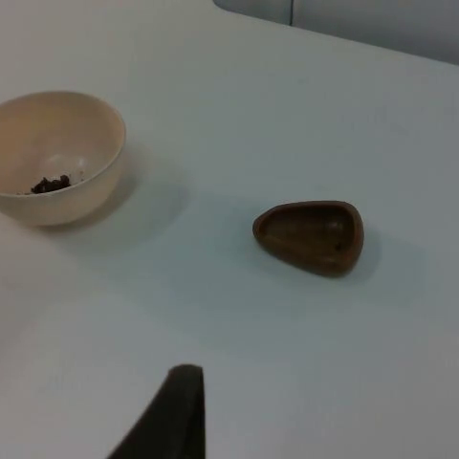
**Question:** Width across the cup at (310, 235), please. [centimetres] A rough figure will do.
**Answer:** The cup at (310, 235): about 6 centimetres.

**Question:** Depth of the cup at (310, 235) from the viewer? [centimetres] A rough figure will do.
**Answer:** I'd estimate 51 centimetres.

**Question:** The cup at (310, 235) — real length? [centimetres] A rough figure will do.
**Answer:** Looks like 9 centimetres.

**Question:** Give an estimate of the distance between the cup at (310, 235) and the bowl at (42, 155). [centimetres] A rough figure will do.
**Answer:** About 28 centimetres apart.

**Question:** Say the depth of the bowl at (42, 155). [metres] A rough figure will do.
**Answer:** Roughly 0.58 metres.

